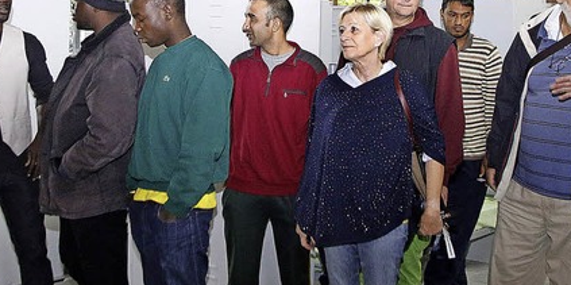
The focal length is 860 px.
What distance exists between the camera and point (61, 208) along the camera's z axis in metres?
3.18

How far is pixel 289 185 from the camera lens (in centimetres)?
352

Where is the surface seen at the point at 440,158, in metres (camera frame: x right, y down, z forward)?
(0.54, 0.06, 2.99)

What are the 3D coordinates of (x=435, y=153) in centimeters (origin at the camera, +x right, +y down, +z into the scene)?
(52, 4, 299)

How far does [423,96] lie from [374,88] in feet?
0.57

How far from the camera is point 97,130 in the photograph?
9.92 ft

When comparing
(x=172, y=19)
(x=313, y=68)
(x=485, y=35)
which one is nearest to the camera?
(x=172, y=19)

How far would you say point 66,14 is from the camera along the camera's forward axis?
17.5ft

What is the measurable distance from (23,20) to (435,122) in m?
3.09

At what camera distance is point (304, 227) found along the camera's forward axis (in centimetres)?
298

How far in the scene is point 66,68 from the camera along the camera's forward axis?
327cm

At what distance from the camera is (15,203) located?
3651mm

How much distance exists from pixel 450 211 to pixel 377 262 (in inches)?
68.9

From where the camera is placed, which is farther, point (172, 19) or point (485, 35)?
point (485, 35)

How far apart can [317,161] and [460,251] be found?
6.41ft

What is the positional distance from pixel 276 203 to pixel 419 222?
593 mm

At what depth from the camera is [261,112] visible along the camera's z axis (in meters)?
3.53

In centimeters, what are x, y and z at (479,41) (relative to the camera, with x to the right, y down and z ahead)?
(107, -56, 473)

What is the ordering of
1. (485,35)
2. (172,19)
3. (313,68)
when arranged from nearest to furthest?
(172,19) → (313,68) → (485,35)

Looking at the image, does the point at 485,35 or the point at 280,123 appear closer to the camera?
the point at 280,123

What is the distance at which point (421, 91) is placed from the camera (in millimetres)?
2940

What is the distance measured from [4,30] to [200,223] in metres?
1.45
